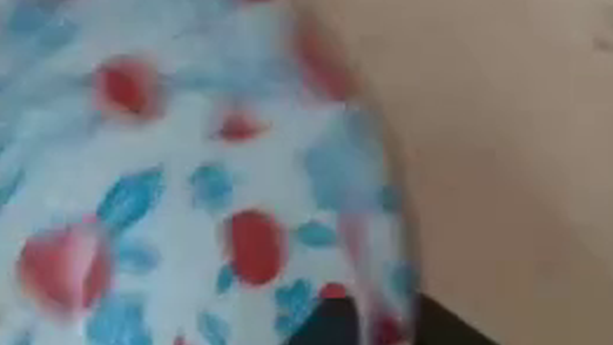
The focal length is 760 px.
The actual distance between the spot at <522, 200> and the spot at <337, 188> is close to 4 centimetres.
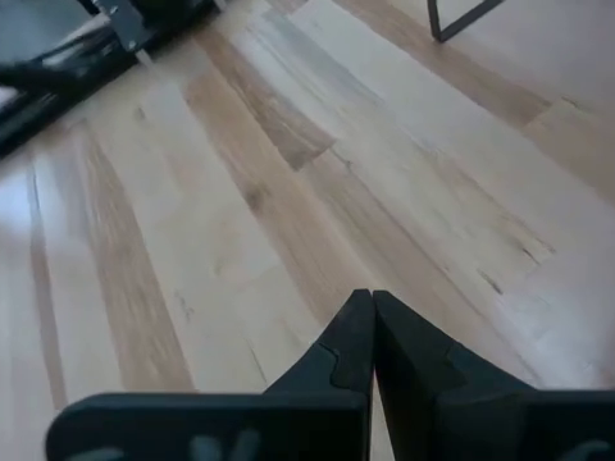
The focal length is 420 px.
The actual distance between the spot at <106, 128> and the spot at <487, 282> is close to 40 centimetres.
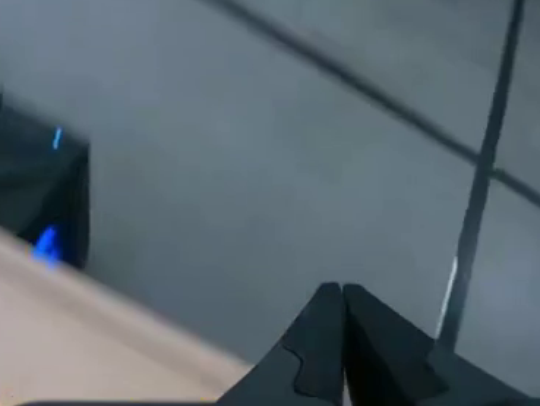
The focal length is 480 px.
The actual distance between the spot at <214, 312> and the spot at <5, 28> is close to 105 centimetres.
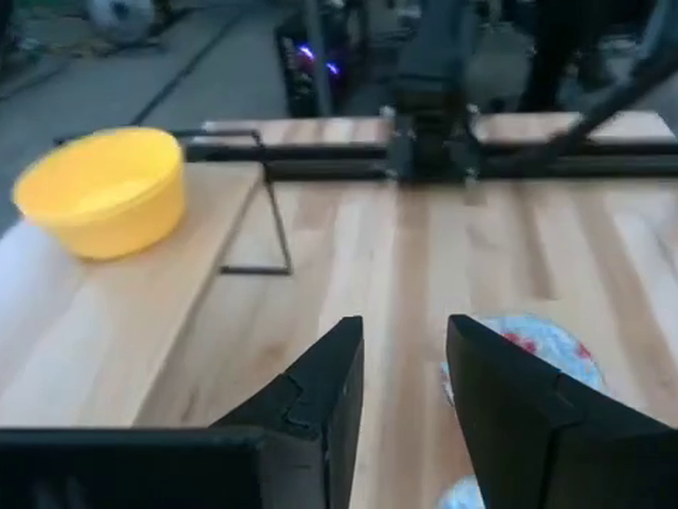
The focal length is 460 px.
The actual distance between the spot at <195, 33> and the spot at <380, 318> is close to 436 centimetres.
